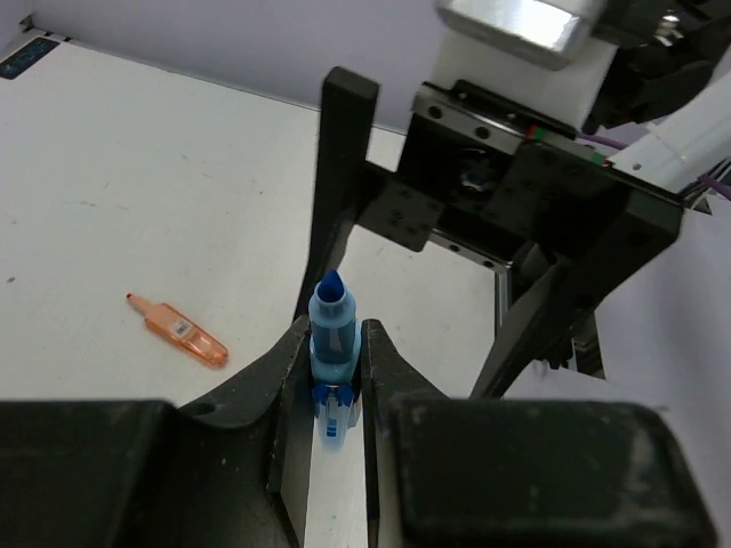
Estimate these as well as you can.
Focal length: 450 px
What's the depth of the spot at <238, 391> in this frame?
8.6 centimetres
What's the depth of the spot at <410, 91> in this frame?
67.7 centimetres
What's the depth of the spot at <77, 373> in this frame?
38.4 centimetres
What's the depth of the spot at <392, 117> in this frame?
71.3 centimetres
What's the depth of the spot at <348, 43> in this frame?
63.8 centimetres
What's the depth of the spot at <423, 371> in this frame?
44.9 centimetres
